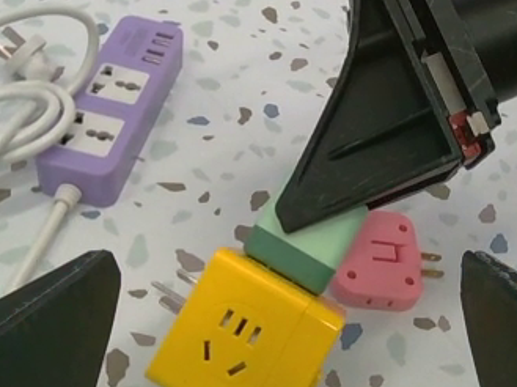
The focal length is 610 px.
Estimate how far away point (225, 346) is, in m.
0.23
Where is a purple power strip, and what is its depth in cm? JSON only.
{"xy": [120, 103], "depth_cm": 39.7}
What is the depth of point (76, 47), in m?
0.47
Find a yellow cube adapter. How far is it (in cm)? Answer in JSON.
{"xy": [245, 346], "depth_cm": 23.3}
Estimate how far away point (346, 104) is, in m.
0.26
